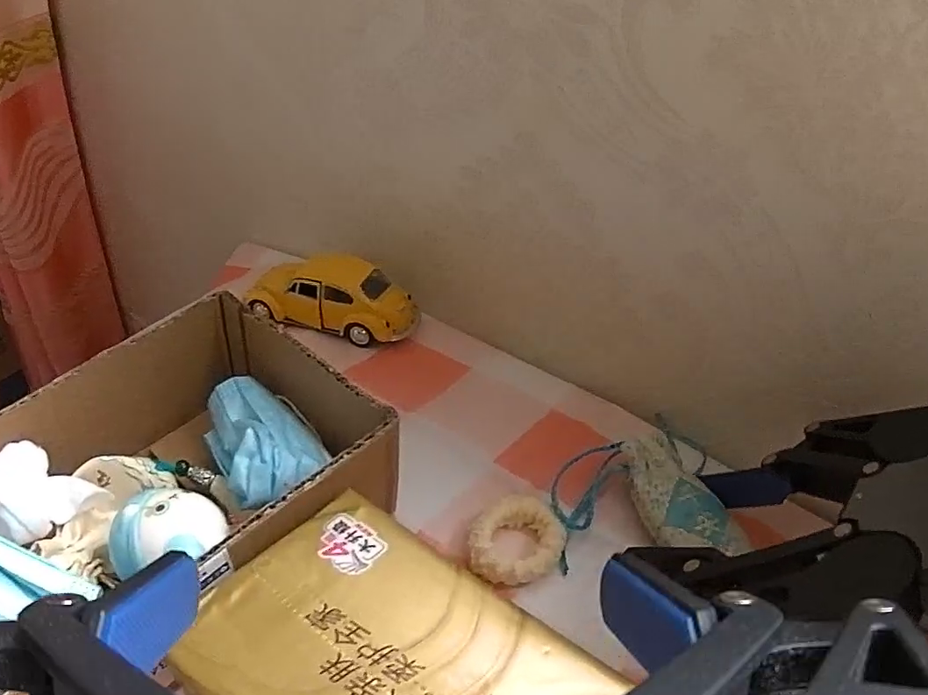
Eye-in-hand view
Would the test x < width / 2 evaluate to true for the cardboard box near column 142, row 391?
yes
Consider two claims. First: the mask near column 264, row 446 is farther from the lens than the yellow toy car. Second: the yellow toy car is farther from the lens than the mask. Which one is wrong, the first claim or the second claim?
the first claim
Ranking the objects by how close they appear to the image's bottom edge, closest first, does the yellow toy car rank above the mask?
no
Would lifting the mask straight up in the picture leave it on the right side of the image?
no
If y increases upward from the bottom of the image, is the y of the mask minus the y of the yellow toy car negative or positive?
negative
